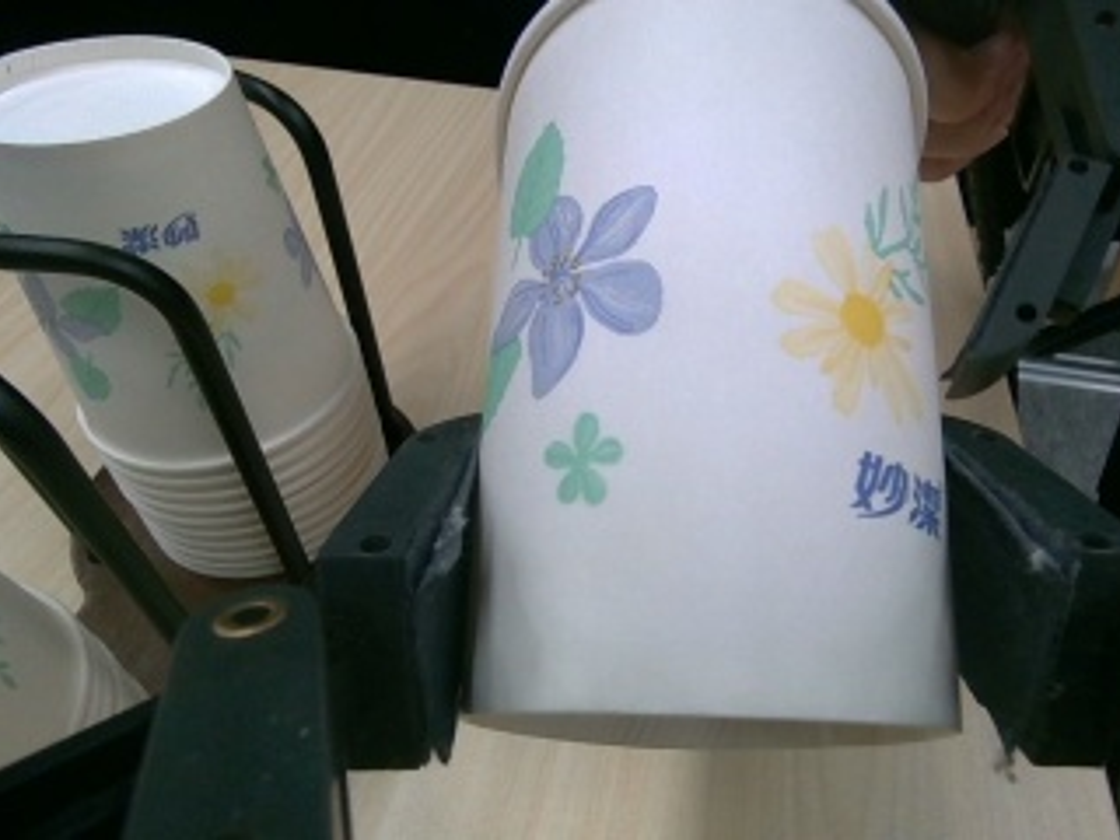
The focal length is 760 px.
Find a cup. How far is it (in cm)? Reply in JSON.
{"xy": [708, 404], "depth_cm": 6.6}
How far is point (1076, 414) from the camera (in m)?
1.169
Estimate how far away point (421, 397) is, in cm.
29.7
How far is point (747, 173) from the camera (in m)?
0.071
